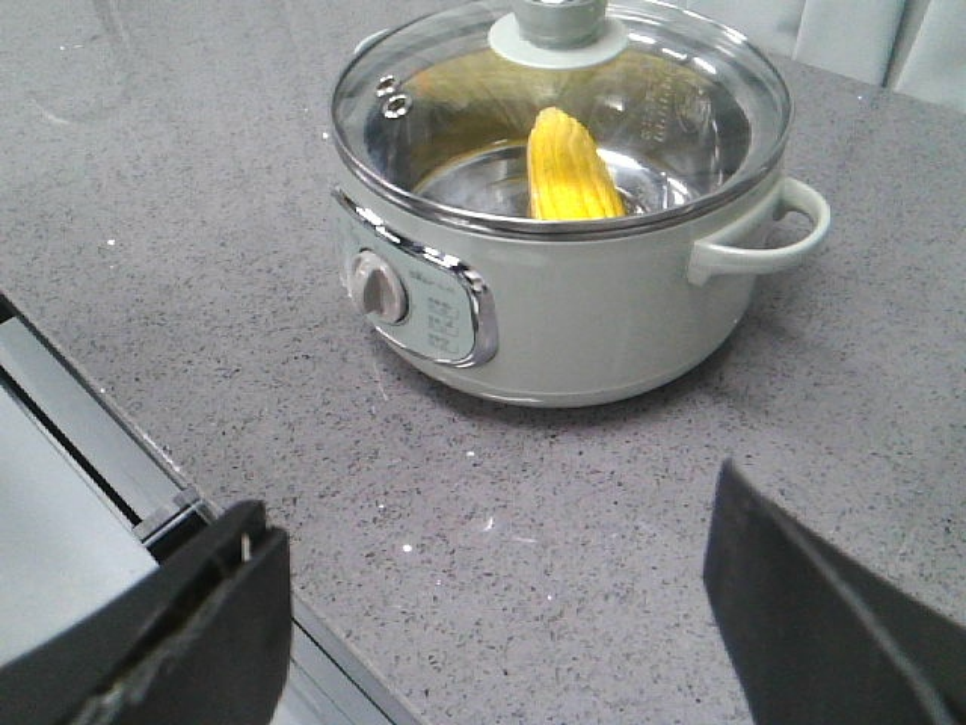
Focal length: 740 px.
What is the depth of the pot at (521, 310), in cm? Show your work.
Physical size: about 23.2 cm
Opposite edges: (338, 203), (826, 203)
Apparent size = 826 - 338 = 488 px
Distance from the camera = focal length * physical size / apparent size = 740 * 23.2 / 488 = 35.2 cm
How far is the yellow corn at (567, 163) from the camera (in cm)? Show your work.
Physical size: about 4.4 cm
Opposite edges: (527, 166), (601, 161)
Apparent size = sqrt((601 - 527)^2 + (166 - 161)^2) = 74 px
Distance from the camera = focal length * physical size / apparent size = 740 * 4.4 / 74 = 44.0 cm
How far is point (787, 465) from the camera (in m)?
0.39
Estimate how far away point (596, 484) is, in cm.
38.9
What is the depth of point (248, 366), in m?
0.46
